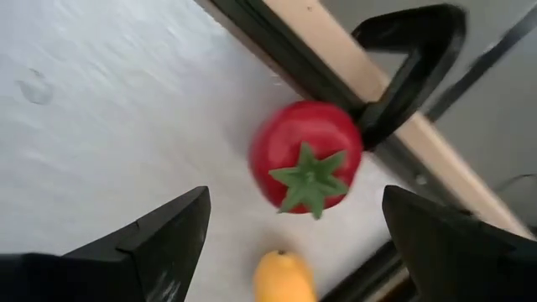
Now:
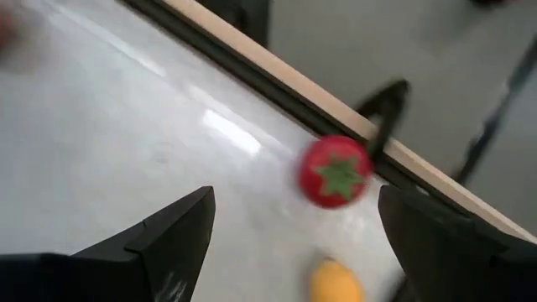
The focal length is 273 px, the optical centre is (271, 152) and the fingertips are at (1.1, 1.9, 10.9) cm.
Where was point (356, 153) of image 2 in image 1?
[343, 143]
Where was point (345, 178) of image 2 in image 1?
[321, 185]
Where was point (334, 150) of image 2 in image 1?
[308, 136]
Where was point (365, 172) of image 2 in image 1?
[354, 170]
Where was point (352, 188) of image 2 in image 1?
[331, 200]
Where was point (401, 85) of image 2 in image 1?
[456, 18]
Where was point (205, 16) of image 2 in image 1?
out of view
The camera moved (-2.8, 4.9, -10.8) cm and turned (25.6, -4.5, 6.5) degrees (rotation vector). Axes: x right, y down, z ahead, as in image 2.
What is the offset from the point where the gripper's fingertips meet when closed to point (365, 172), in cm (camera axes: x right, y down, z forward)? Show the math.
Same point in image 1: (354, 170)
Lens distortion: small
Corrected for the turn = (354, 170) rotated by (-25.6, 4.5, -6.5) degrees = (401, 295)
Disparity in y = 295 − 172 = 123 px
Pixels from centre = 295 − 152 = 143 px
Depth = (focal length × move down − pixels from centre × move ahead) / disparity = (273 × 4.9 − 143 × (-10.8)) / 123 = (1337.7 − (-1544.4)) / 123 = 2882.1 / 123 = 23.4 cm
Right of the camera = (x − centre x) × depth / focal length = (365 − 271) × 23.4 / 273 = 8.1 cm
Down from the camera = (y − centre y) × depth / focal length = (172 − 152) × 23.4 / 273 = 1.7 cm
From the fingertips = (right, down, depth) − fingertips = (8.1, 1.7, 23.4) − (1.1, 1.9, 10.9) = (7.0, -0.2, 12.5) cm
Between the fingers? no
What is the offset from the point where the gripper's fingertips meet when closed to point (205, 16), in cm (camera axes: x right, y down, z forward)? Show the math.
Same point in image 1: out of view, so can't triangulate
Depth ≈ 29.6 cm
Right of the camera ≈ -7.2 cm
Down from the camera ≈ -14.9 cm
From the fingertips = (right, down, depth) − fingertips = (-7.2, -14.9, 29.6) − (1.1, 1.9, 10.9) = (-8.3, -16.8, 18.7) cm
Between the fingers? no
